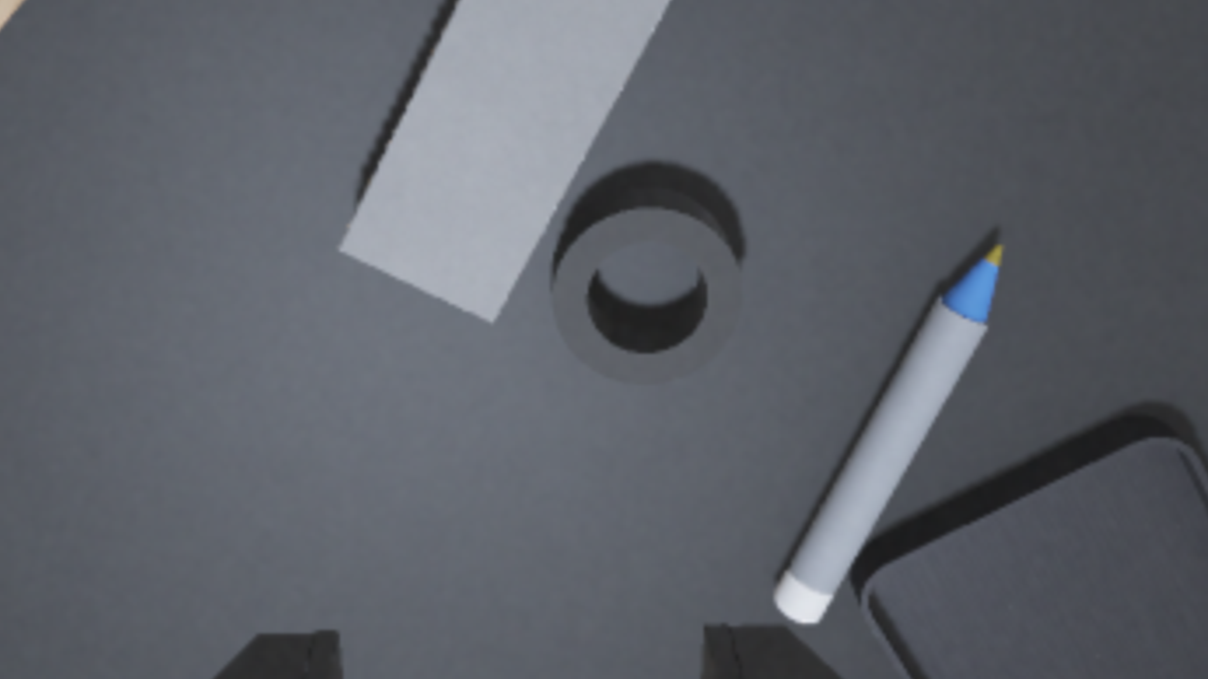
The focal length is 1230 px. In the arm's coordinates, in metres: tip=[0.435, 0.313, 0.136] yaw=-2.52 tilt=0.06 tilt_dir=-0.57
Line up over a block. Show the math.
Block: at (526, 68)
Where the gripper would land: (531, 142)
Gap right in the picture ≈ -0.001 m
Gap up in the picture ≈ 0.018 m
Picture right, in the arm's axes = (cos(yaw), sin(yaw)) = (cos(-2.52), sin(-2.52)) = (-0.813, -0.582)
Picture up, in the arm's axes = (-sin(yaw), cos(yaw)) = (0.582, -0.813)
Move = gap right · picture right + gap up · picture up = -0.001 · (-0.813, -0.582) + 0.018 · (0.582, -0.813) = (0.011, -0.014) m
Target = tip + move = (0.435, 0.313) + (0.011, -0.014) = (0.446, 0.299) m
Distance to move = √(0.011² + (-0.014)²) = 0.018 m
Lined up to begin with (within 0.02 m)? 0.018 < 0.02, so yes
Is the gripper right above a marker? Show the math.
Marker: at (887, 442)
Where the gripper would land: (531, 142)
Gap right in the picture ≈ 0.100 m
Gap up in the picture ≈ -0.092 m
Picture right, in the arm's axes = (cos(yaw), sin(yaw)) = (cos(-2.52), sin(-2.52)) = (-0.813, -0.582)
Picture up, in the arm's axes = (-sin(yaw), cos(yaw)) = (0.582, -0.813)
Move = gap right · picture right + gap up · picture up = 0.100 · (-0.813, -0.582) + (-0.092) · (0.582, -0.813) = (-0.135, 0.017) m
Target = tip + move = (0.435, 0.313) + (-0.135, 0.017) = (0.300, 0.330) m
Distance to move = √((-0.135)² + 0.017²) = 0.136 m
Lined up (within 0.02 m)? 0.136 ≥ 0.02, so no
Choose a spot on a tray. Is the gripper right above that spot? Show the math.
Tray: at (1090, 642)
Where the gripper would land: (531, 142)
Gap right in the picture ≈ 0.173 m
Gap up in the picture ≈ -0.169 m
Picture right, in the arm's axes = (cos(yaw), sin(yaw)) = (cos(-2.52), sin(-2.52)) = (-0.813, -0.582)
Picture up, in the arm's axes = (-sin(yaw), cos(yaw)) = (0.582, -0.813)
Move = gap right · picture right + gap up · picture up = 0.173 · (-0.813, -0.582) + (-0.169) · (0.582, -0.813) = (-0.239, 0.037) m
Target = tip + move = (0.435, 0.313) + (-0.239, 0.037) = (0.196, 0.350) m
Distance to move = √((-0.239)² + 0.037²) = 0.242 m
Lined up (within 0.02 m)? 0.242 ≥ 0.02, so no
